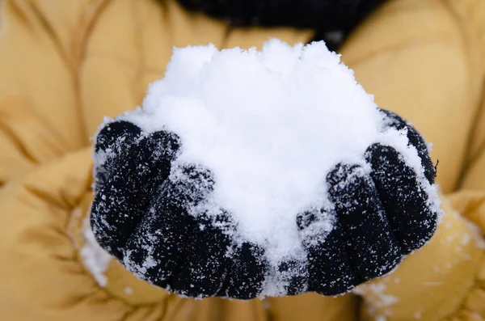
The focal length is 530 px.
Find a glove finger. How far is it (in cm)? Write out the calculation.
Position in the image: (131, 190)
Edges: (100, 243), (165, 133)
Span in pixels = √((165 - 100)² + (243 - 133)²) = 128 px
Real span ≈ 7.4 cm
Distance = focal length × real span / span in pixels = 530 × 7.4 / 128 = 30.6 cm
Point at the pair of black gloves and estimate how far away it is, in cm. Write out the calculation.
Position in the image: (243, 268)
Edges: (93, 212), (435, 226)
Span in pixels = √((435 - 93)² + (226 - 212)²) = 342 px
Real span ≈ 19.6 cm
Distance = focal length × real span / span in pixels = 530 × 19.6 / 342 = 30.4 cm
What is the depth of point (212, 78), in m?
0.32
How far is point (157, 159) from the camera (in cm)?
30.4
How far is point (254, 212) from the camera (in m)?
0.31
